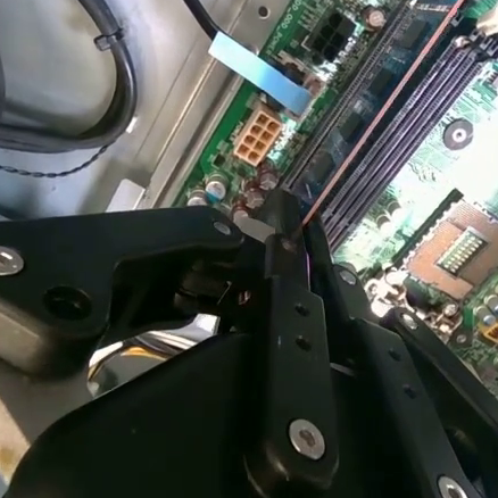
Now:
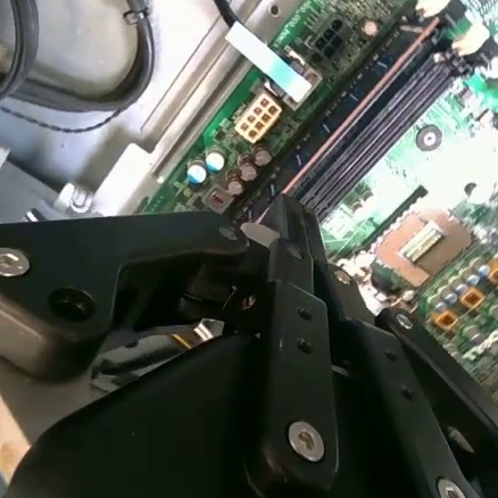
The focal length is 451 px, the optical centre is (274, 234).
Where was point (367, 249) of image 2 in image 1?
[399, 265]
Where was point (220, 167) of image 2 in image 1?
[222, 196]
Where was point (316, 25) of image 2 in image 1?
[312, 23]
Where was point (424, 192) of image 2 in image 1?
[459, 196]
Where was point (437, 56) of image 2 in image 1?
[459, 40]
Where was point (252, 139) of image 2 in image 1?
[254, 161]
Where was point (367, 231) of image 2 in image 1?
[397, 245]
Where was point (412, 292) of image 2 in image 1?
[454, 306]
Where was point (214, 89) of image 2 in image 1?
[206, 108]
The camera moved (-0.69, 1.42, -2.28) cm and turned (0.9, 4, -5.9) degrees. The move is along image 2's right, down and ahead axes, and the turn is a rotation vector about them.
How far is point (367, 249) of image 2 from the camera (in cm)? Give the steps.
Match in image 1: (399, 265)
Lens distortion: small
Without the rotation = (399, 265) rotated by (-0.9, -4, 5.9) degrees = (362, 282)
Parallax in y = 282 − 249 = 33 px
Pixels from centre = 282 − 234 = 48 px
Depth = (focal length × move down − pixels from centre × move ahead) ÷ parallax = (451 × 1.42 − 48 × (-2.28)) ÷ 33 = (640.42 − (-109.44)) ÷ 33 = 749.86 ÷ 33 = 22.7 cm
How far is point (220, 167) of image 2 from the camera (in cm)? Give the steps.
Match in image 1: (222, 196)
Lens distortion: small
Without the rotation = (222, 196) rotated by (-0.9, -4, 5.9) degrees = (194, 196)
Parallax in y = 196 − 167 = 29 px
Pixels from centre = 196 − 234 = -38 px
Depth = (focal length × move down − pixels from centre × move ahead) ÷ parallax = (451 × 1.42 − (-38) × (-2.28)) ÷ 29 = (640.42 − 86.64) ÷ 29 = 553.78 ÷ 29 = 19.1 cm
